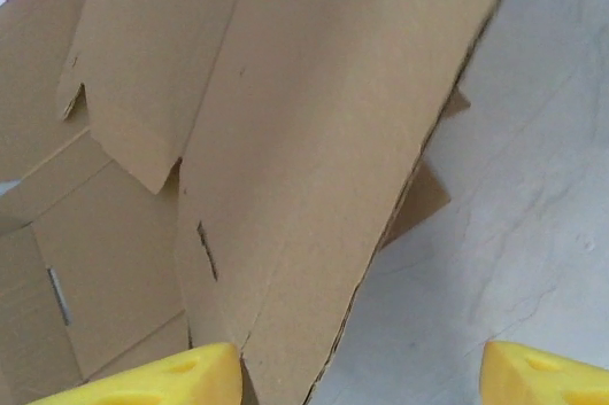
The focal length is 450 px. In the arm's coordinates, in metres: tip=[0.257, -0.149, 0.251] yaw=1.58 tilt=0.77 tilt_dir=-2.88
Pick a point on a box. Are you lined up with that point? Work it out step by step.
Box: at (89, 303)
Where the gripper would land if it went straight down: (437, 338)
Error right in the picture ≈ -0.291 m
Error up in the picture ≈ 0.029 m
Picture right, in the arm's axes = (cos(yaw), sin(yaw)) = (cos(1.58), sin(1.58)) = (-0.009, 1.000)
Picture up, in the arm's axes = (-sin(yaw), cos(yaw)) = (-1.000, -0.009)
Move = error right × picture right + error up × picture up = -0.291 × (-0.009, 1.000) + 0.029 × (-1.000, -0.009) = (-0.026, -0.291) m
New position = tip + move = (0.257, -0.149) + (-0.026, -0.291) = (0.231, -0.440) m
Length of the move = √((-0.026)² + (-0.291)²) = 0.292 m
Lined up (within 0.02 m)? 0.292 ≥ 0.02, so no
